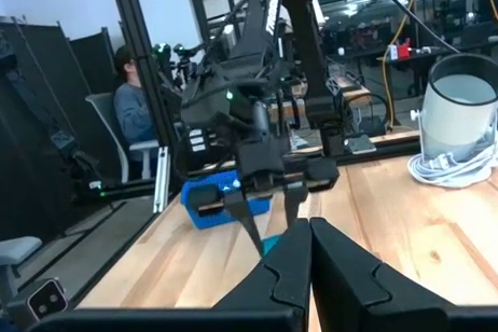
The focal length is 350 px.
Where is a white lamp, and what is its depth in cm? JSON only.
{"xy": [462, 142], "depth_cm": 55.0}
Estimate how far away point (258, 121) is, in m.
0.435
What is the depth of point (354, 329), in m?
0.064
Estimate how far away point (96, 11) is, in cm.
345.4
